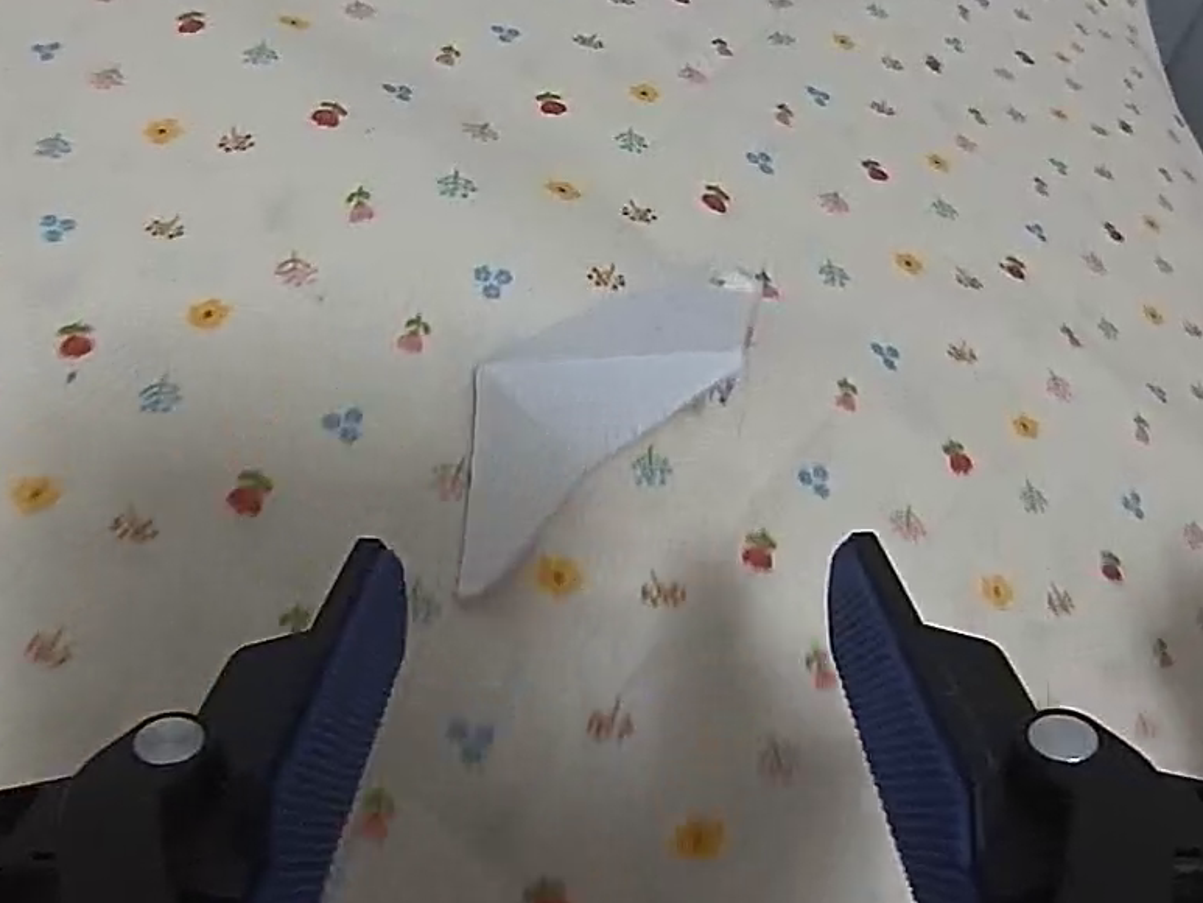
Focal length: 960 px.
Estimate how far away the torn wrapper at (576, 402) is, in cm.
18.0
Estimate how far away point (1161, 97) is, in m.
0.353
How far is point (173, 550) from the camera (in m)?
0.136
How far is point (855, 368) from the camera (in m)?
0.200
